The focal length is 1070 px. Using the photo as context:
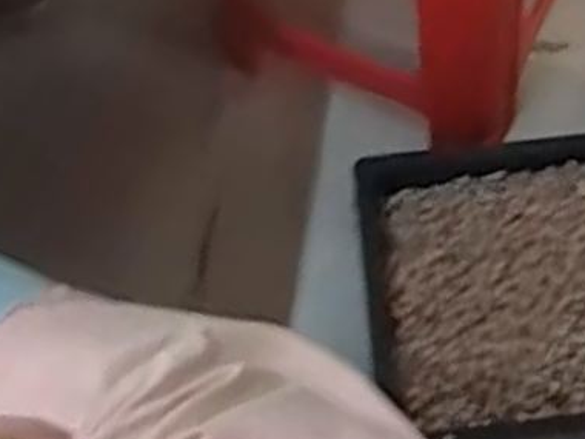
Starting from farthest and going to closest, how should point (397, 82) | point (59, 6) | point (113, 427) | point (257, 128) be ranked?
1. point (59, 6)
2. point (257, 128)
3. point (397, 82)
4. point (113, 427)

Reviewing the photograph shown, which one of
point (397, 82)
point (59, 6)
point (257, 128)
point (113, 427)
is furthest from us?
point (59, 6)

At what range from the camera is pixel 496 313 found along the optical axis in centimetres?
116.8

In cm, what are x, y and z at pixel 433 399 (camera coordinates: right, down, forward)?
(15.2, 19.4, 116.1)

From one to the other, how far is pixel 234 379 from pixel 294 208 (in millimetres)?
664

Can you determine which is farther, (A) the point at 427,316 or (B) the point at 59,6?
(B) the point at 59,6

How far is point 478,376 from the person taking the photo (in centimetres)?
115.3

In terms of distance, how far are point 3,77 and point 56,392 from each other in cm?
96.6

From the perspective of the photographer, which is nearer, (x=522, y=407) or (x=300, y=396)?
(x=300, y=396)

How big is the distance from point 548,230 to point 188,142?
0.418m

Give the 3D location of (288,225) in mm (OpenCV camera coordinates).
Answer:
(-4, 7, 1253)

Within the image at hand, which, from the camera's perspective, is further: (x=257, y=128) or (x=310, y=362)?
(x=257, y=128)

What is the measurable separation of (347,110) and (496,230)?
220 mm

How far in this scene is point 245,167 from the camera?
1.243m

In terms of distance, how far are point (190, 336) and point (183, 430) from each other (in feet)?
0.204

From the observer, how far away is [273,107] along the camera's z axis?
4.054ft

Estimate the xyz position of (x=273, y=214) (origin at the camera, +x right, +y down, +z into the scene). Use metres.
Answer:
(-0.021, -0.006, 1.251)

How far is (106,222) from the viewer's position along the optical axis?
1.212m

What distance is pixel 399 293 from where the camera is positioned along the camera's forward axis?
3.919 ft

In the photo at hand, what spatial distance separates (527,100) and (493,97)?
141 mm

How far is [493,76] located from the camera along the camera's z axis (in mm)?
1085

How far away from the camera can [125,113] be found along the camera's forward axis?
119.2 cm

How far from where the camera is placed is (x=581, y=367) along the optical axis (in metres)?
1.126
